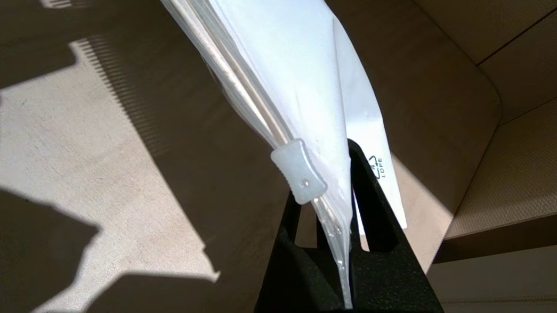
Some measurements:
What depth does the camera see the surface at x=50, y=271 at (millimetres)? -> About 132 millimetres
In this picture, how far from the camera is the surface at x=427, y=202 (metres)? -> About 0.210 metres
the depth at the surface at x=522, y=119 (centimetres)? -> About 24.8 centimetres
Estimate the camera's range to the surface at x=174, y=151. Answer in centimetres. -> About 16.6 centimetres
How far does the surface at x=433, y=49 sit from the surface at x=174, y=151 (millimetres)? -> About 225 millimetres
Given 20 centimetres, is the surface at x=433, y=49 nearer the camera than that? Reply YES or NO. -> NO
